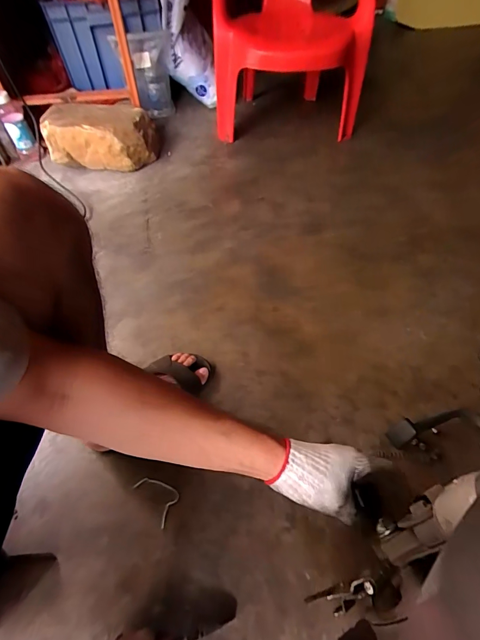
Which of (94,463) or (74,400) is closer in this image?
(74,400)

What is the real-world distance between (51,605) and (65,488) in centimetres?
16.2

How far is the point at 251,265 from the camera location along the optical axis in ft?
2.930

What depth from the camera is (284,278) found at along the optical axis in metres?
0.866

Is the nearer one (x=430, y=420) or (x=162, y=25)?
(x=430, y=420)

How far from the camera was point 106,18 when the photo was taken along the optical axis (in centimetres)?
105.4

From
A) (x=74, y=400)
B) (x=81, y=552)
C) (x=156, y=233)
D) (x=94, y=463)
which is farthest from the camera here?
(x=156, y=233)

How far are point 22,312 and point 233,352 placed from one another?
481 mm

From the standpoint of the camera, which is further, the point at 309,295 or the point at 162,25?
the point at 162,25

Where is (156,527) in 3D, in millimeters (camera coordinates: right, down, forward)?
(-138, 342, 572)

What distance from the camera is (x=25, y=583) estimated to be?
1.709 ft

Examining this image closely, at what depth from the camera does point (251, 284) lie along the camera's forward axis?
2.828 feet

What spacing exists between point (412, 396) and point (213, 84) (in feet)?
3.824

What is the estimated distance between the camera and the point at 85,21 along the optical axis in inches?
42.11

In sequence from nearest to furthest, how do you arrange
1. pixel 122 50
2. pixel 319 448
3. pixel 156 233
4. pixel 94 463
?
pixel 319 448, pixel 94 463, pixel 156 233, pixel 122 50

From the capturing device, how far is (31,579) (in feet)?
1.728

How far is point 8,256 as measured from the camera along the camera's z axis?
0.964 ft

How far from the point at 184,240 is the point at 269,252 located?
232 mm

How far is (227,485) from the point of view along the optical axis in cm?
60.8

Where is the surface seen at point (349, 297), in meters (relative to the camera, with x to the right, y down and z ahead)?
(0.259, -0.053, 0.820)

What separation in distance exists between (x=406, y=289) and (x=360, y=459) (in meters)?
0.589

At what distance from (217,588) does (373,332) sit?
562 millimetres

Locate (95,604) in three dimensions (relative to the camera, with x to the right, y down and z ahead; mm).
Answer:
(-222, 437, 533)
